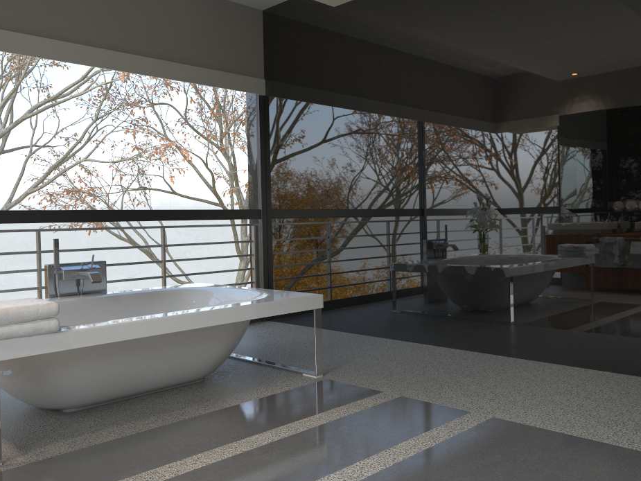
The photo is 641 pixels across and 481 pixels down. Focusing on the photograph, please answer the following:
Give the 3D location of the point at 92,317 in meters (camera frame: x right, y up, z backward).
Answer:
(-1.45, -0.49, -3.89)

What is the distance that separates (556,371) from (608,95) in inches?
66.7

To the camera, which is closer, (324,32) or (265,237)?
(324,32)

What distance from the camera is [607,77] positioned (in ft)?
12.1

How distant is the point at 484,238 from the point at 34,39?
3494 mm

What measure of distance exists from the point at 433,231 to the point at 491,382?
4.44 feet

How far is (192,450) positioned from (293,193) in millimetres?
3340

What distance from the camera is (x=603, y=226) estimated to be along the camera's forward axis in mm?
3738

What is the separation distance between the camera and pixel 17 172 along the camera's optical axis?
5777 mm

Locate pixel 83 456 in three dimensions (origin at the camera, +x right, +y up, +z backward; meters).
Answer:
(-0.98, -0.90, -2.56)

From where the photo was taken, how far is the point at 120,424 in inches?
117

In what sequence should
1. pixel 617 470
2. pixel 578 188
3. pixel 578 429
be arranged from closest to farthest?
pixel 617 470, pixel 578 429, pixel 578 188

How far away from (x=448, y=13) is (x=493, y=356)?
8.06 ft

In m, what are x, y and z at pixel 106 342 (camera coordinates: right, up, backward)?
(-0.97, -0.46, -2.79)

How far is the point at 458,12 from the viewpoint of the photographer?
4373 mm

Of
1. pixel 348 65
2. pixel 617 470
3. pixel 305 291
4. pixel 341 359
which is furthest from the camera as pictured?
pixel 305 291

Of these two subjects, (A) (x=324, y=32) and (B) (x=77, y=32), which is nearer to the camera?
(B) (x=77, y=32)

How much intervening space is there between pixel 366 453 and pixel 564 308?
6.56 feet

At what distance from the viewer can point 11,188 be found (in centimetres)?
565

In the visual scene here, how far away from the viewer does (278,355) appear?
443 cm

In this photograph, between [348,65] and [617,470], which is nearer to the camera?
[617,470]

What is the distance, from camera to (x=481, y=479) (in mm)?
2260

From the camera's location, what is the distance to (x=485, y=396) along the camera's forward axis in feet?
10.8
